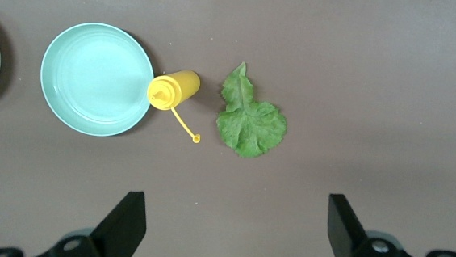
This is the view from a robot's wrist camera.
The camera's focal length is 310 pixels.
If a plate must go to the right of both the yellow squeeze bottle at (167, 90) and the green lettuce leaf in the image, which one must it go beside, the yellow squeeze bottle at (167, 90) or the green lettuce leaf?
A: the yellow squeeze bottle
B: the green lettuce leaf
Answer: B
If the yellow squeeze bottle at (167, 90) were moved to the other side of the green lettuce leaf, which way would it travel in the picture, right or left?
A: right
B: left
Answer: A
